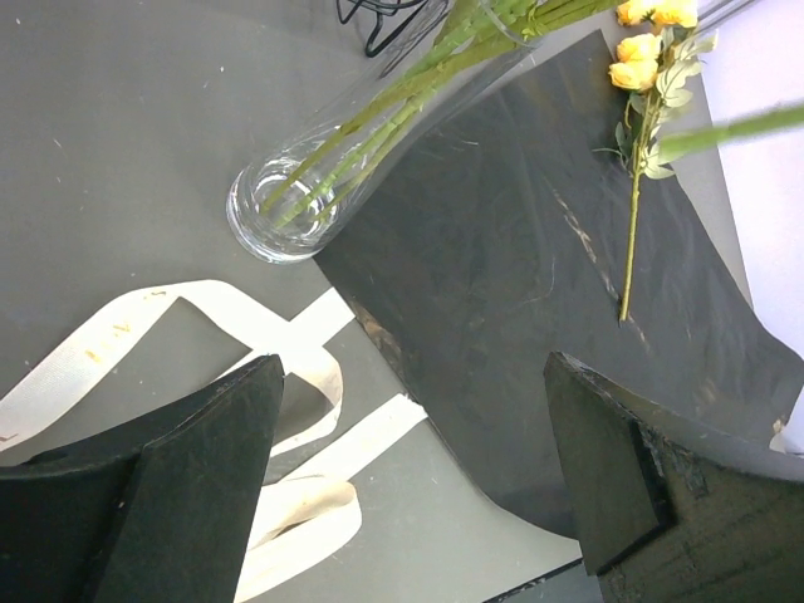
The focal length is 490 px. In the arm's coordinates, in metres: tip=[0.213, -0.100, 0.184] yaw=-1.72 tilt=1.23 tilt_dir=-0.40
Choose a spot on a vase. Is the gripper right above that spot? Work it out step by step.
Vase: pixel (285, 214)
Going straight down, the gripper lands at: (247, 402)
Offset right in the image ≈ 0.001 m
Offset up in the image ≈ 0.104 m
Image right, in the arm's axes = (cos(yaw), sin(yaw)) = (cos(-1.72), sin(-1.72)) = (-0.149, -0.989)
Image up, in the arm's axes = (-sin(yaw), cos(yaw)) = (0.989, -0.149)
Move = offset right × image right + offset up × image up = 0.001 × (-0.149, -0.989) + 0.104 × (0.989, -0.149) = (0.103, -0.016) m
Target = tip + move = (0.213, -0.100) + (0.103, -0.016) = (0.316, -0.116) m
Distance to move = √(0.103² + (-0.016)²) = 0.104 m
Lined up (within 0.02 m)? 0.104 ≥ 0.02, so no
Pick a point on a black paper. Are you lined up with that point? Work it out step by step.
Black paper: pixel (479, 264)
Going straight down, the gripper lands at: (247, 402)
Offset right in the image ≈ 0.181 m
Offset up in the image ≈ 0.122 m
Image right, in the arm's axes = (cos(yaw), sin(yaw)) = (cos(-1.72), sin(-1.72)) = (-0.149, -0.989)
Image up, in the arm's axes = (-sin(yaw), cos(yaw)) = (0.989, -0.149)
Move = offset right × image right + offset up × image up = 0.181 × (-0.149, -0.989) + 0.122 × (0.989, -0.149) = (0.094, -0.197) m
Target = tip + move = (0.213, -0.100) + (0.094, -0.197) = (0.307, -0.297) m
Distance to move = √(0.094² + (-0.197)²) = 0.218 m
Lined up (within 0.02 m)? 0.218 ≥ 0.02, so no
